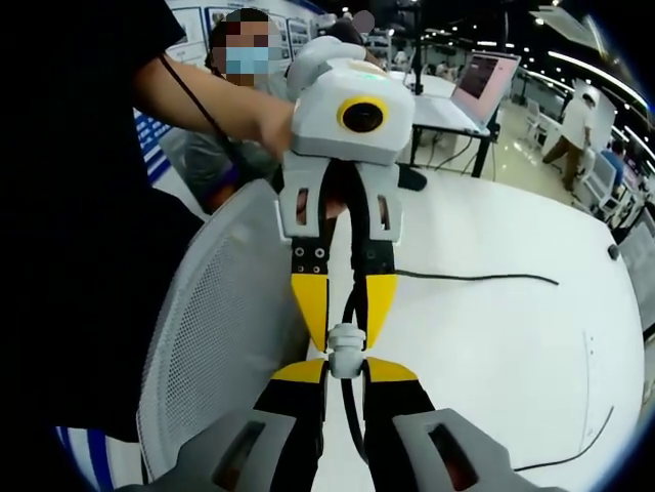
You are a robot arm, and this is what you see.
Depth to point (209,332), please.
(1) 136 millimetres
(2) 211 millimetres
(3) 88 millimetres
(2)
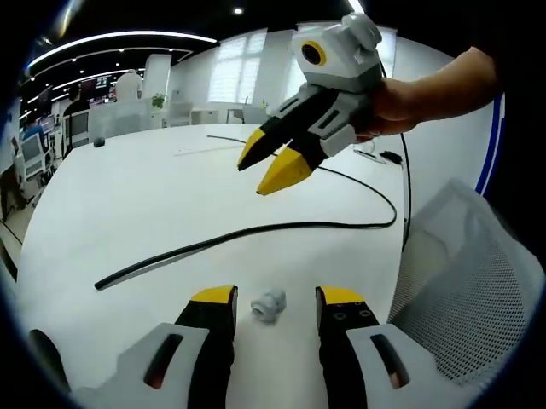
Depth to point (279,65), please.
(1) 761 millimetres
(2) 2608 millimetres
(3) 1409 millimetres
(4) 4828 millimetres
(2)
